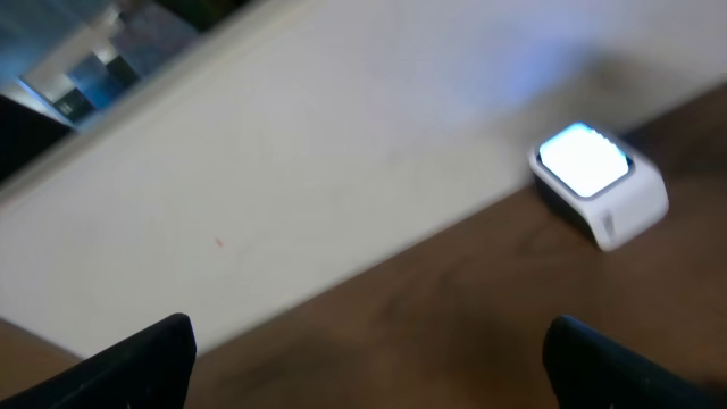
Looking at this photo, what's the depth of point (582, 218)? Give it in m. 0.393 m, roughly.
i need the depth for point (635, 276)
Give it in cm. The camera is 37.2 cm from point (635, 276).
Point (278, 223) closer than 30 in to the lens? Yes
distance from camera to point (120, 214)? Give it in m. About 0.477 m.
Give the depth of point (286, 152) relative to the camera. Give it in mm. It's roughly 460 mm from the lens.
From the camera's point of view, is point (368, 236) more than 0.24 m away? Yes
